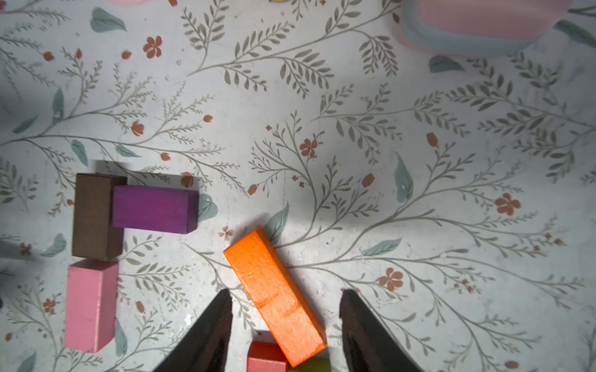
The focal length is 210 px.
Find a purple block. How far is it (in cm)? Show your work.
Pixel: (146, 208)
Opposite edges: (112, 206), (198, 212)
Span in the image = sqrt((198 - 112)^2 + (212 - 206)^2) = 86 px
Real span ≈ 6.2 cm
Distance = focal length * real span / span in the image = 210 * 6.2 / 86 = 15.1 cm
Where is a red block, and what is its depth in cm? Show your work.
Pixel: (265, 359)
Opposite edges: (247, 356), (285, 356)
Span in the image = 285 - 247 = 38 px
Real span ≈ 2.7 cm
Distance = focal length * real span / span in the image = 210 * 2.7 / 38 = 14.9 cm
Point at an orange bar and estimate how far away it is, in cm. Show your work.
Pixel: (272, 288)
Opposite edges: (241, 239), (312, 355)
Span in the image = sqrt((312 - 241)^2 + (355 - 239)^2) = 136 px
Real span ≈ 8.9 cm
Distance = focal length * real span / span in the image = 210 * 8.9 / 136 = 13.7 cm
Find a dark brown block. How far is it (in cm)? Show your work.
Pixel: (96, 238)
Opposite edges: (96, 259), (101, 174)
Span in the image = sqrt((101 - 96)^2 + (259 - 174)^2) = 85 px
Real span ≈ 6.0 cm
Distance = focal length * real span / span in the image = 210 * 6.0 / 85 = 14.8 cm
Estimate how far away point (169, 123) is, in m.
0.164
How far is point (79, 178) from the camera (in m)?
0.157
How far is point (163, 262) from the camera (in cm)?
16.7
